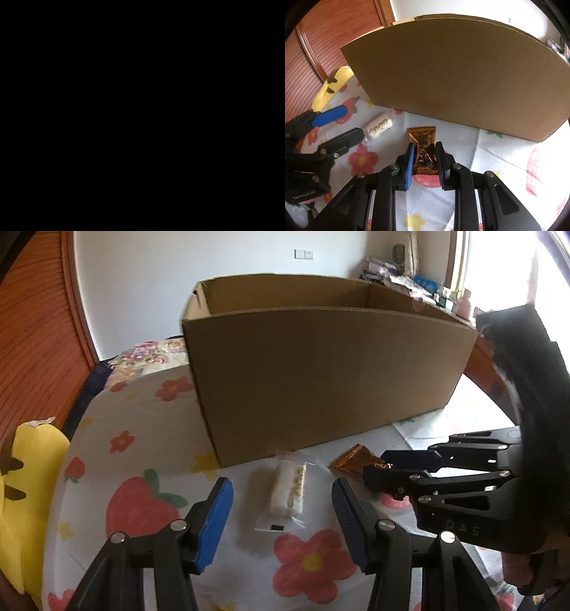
Where along the depth axis is the copper snack packet at pixel [423, 142], counting from the camera? [centimetres] 12.0
Please report the distance between the lens and the point at [368, 116]. [centimetres] 16.9
Tell me how far into the scene the point at [336, 107] sits, measured from the camera. [centimetres] 11.3
how far between the point at [427, 106] and the copper snack packet at pixel [423, 142]
[centimetres] 4.2
